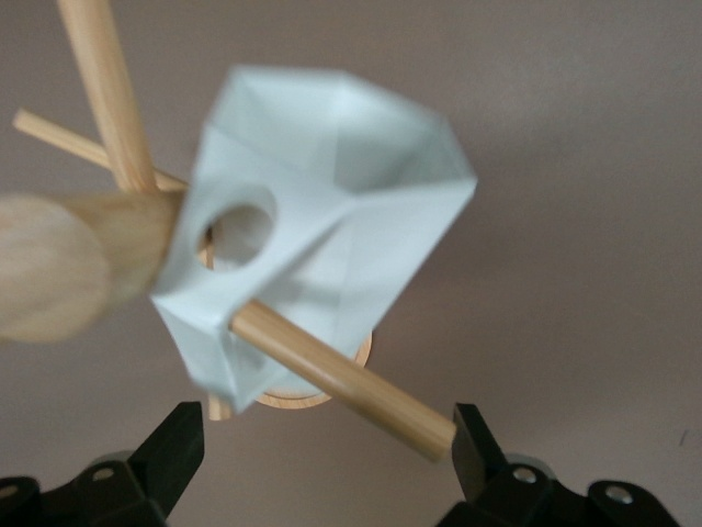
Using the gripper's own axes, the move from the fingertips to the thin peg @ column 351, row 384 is 1.0 centimeters right, 4.3 centimeters up and 6.8 centimeters back.
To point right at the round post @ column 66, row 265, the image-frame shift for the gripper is up.
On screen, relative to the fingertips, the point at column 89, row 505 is lower.
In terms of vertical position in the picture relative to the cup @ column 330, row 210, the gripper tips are further down.
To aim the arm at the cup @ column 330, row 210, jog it 0.4 centimeters right and 8.2 centimeters up.
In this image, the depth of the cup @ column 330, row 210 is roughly 11.0 centimeters.
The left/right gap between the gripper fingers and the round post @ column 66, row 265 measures 3.6 centimeters left.
